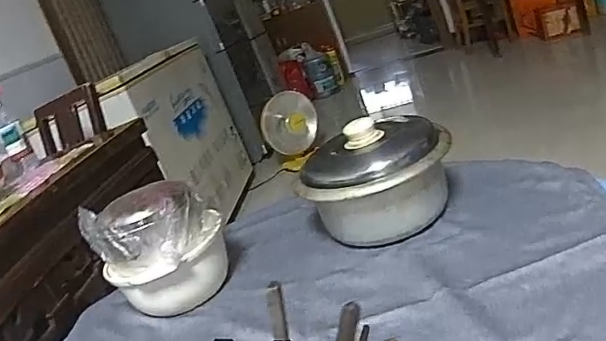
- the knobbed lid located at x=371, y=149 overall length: 18.8 centimeters
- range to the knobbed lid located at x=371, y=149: 61.8 centimeters
